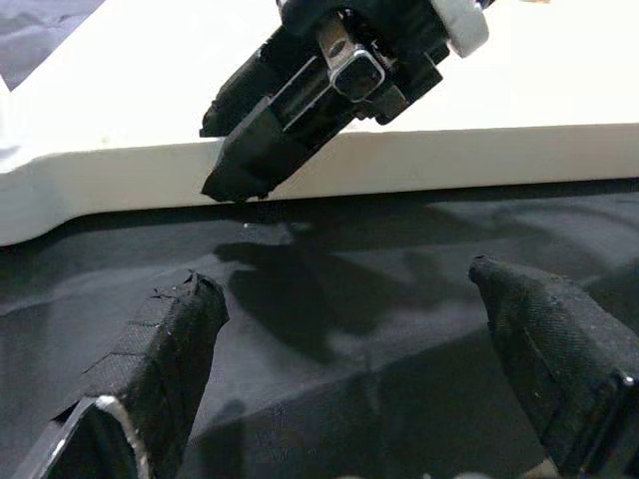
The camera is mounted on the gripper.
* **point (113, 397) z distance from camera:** 6.0 cm
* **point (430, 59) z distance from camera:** 12.8 cm
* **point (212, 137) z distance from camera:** 16.4 cm
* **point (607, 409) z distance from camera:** 6.2 cm
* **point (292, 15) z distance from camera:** 11.4 cm
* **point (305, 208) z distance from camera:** 19.7 cm
